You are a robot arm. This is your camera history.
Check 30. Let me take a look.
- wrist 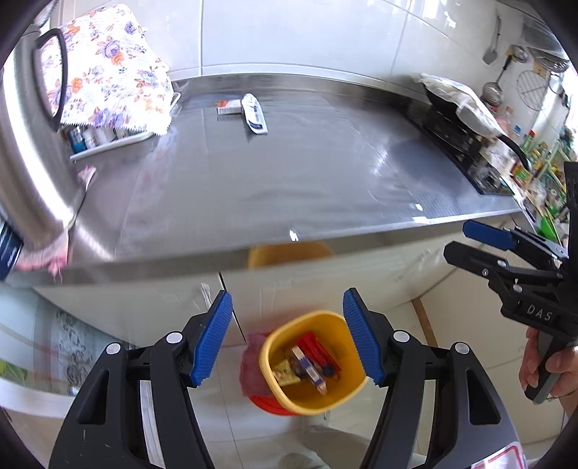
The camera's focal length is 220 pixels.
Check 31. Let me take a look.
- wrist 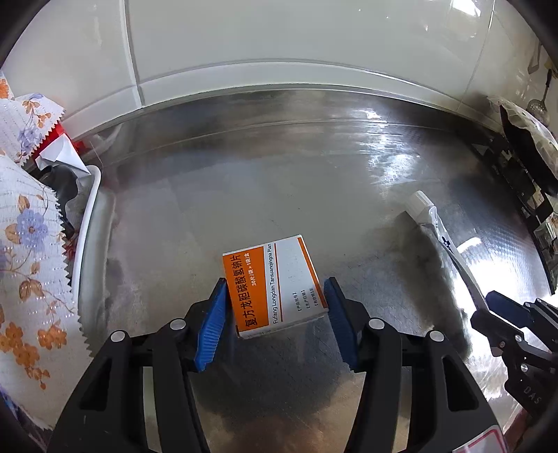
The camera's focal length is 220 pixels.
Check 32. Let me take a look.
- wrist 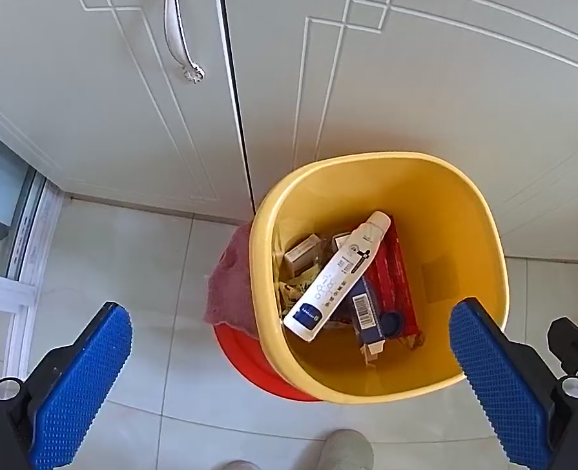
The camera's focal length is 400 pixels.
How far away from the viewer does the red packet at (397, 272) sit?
About 448mm.

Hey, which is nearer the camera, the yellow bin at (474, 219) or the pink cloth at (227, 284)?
The yellow bin.

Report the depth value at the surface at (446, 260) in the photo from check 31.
About 148mm.

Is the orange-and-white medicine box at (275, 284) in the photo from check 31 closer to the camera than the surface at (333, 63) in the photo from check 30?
Yes.

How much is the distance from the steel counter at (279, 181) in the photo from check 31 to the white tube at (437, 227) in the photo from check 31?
About 147mm.

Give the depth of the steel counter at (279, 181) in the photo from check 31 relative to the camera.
About 181mm.

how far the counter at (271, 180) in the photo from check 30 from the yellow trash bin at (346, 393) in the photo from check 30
About 441mm.

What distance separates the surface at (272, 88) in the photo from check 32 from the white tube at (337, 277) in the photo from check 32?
About 216mm.

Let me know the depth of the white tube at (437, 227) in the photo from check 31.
About 149mm.

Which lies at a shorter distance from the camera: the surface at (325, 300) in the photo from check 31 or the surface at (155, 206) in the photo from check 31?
The surface at (325, 300) in the photo from check 31.

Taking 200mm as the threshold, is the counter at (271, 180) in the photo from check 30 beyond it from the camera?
Yes.

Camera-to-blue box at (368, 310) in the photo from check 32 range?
About 409mm.

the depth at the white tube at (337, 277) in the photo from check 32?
About 432mm.

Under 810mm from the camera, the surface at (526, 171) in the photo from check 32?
Yes.

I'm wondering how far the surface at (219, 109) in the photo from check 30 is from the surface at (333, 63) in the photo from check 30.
About 383mm.

